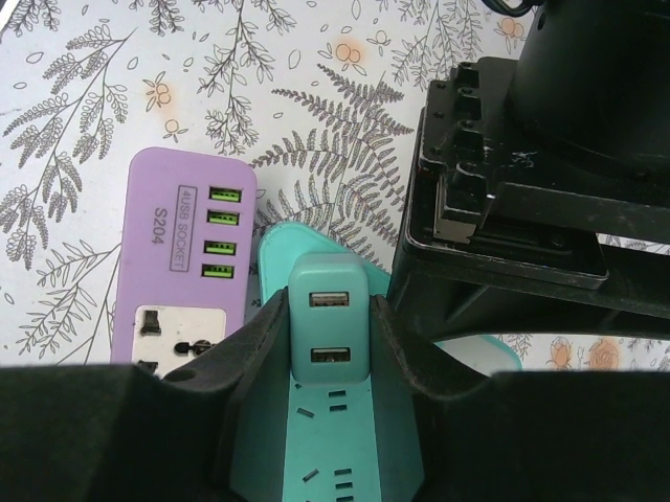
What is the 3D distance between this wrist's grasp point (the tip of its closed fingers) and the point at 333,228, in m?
0.071

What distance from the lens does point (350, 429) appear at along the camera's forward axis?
17.7 centimetres

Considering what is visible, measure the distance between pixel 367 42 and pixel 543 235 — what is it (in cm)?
15.7

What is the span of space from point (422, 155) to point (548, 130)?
0.103ft

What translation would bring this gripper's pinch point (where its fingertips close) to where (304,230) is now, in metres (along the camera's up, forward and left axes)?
(0.027, 0.023, 0.012)

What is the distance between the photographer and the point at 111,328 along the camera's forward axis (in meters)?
0.181

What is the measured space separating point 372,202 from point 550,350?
15.4cm

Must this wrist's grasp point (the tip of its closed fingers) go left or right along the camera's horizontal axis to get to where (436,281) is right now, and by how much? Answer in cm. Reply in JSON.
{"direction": "right", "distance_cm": 3.4}

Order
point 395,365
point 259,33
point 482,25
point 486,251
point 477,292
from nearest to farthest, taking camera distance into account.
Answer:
point 395,365
point 486,251
point 477,292
point 259,33
point 482,25

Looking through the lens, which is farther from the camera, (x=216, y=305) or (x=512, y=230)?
(x=216, y=305)

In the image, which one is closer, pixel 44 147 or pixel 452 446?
pixel 452 446

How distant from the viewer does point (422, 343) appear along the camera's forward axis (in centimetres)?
9.6

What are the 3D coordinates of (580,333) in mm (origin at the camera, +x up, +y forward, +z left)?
(-26, 127, -76)

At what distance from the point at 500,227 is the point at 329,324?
0.059m

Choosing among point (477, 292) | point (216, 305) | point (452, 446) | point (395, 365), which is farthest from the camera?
point (216, 305)

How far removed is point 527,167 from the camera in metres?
0.100

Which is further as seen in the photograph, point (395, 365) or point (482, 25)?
point (482, 25)

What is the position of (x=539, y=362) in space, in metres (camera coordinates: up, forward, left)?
(-0.072, 0.259, -0.128)

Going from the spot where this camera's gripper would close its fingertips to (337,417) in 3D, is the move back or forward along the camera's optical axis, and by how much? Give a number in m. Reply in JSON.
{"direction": "forward", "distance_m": 0.026}

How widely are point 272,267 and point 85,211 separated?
0.086m

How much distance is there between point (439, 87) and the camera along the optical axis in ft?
0.456

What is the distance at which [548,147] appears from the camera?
10.4 cm

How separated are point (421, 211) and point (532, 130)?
0.117 ft

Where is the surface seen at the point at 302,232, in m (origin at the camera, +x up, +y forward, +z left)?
(0.007, 0.171, 0.015)

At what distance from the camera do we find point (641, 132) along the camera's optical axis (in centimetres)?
9.0

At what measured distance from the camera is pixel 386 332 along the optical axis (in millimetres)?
103

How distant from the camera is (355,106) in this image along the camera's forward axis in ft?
0.708
